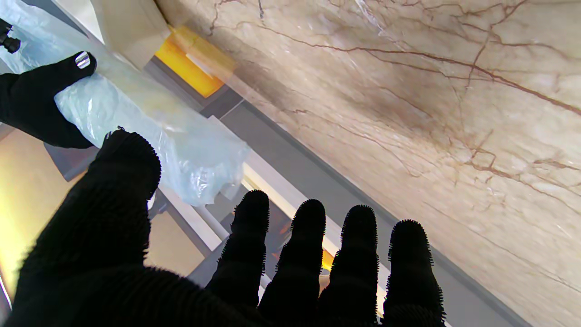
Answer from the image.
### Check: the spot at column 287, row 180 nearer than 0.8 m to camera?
Yes

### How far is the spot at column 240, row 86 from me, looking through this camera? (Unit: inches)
The spot at column 240, row 86 sits about 21.0 in away.

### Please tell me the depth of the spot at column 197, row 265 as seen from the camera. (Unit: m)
0.460 m from the camera.

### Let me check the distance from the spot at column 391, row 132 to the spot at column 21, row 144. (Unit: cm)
My estimate is 89.7 cm.

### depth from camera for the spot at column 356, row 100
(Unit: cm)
I'd say 24.5 cm.

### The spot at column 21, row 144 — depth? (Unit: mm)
Its depth is about 644 mm.

